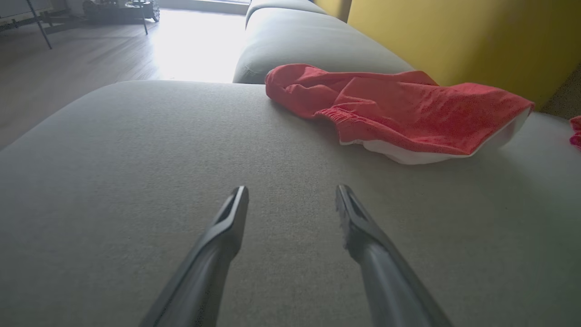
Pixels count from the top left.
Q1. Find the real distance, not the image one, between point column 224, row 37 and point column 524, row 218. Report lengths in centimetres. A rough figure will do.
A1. 224 cm.

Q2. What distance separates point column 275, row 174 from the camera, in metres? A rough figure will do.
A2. 0.21 m.

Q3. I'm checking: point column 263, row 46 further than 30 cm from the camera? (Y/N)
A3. Y.

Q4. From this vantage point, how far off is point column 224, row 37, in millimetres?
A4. 1969 mm.

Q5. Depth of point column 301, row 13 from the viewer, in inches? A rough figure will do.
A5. 48 in.

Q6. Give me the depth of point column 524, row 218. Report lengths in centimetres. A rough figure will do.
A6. 20 cm.

